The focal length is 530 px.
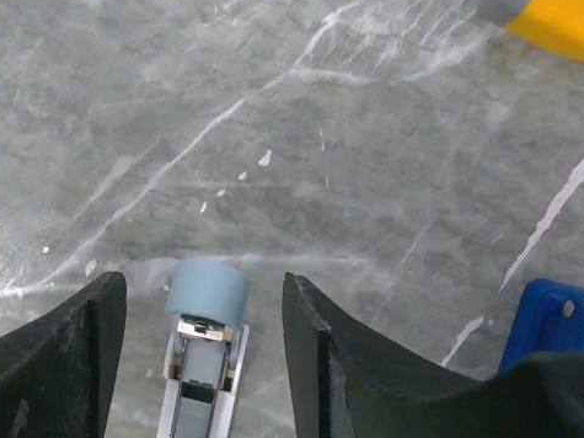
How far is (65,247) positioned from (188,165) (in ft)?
0.199

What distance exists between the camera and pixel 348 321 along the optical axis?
4.18 inches

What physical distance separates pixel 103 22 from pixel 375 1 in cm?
10.4

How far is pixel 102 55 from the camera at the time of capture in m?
0.201

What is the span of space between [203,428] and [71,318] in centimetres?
11.1

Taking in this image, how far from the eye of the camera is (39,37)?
20.0 cm

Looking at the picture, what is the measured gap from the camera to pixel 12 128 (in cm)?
20.2

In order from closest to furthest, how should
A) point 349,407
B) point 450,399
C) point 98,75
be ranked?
point 450,399
point 349,407
point 98,75

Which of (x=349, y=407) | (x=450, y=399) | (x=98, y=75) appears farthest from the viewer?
(x=98, y=75)

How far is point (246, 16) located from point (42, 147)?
9.6cm

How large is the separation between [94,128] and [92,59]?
0.027m

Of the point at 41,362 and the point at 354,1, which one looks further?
the point at 354,1

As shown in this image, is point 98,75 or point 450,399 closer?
point 450,399

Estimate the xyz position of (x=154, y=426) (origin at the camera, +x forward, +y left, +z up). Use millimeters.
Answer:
(213, 57, -85)

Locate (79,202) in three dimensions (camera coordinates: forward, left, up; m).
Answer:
(0.205, 0.085, 0.007)

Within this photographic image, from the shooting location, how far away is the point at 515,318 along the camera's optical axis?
0.698 ft

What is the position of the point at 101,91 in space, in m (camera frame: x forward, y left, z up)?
(0.202, 0.075, 0.050)

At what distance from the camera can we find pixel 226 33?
20.2cm

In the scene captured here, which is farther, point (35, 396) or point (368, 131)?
point (368, 131)

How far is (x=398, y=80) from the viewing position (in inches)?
8.09

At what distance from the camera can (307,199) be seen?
20.8cm

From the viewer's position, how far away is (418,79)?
0.206 metres

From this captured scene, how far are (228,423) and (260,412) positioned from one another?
0.015 m
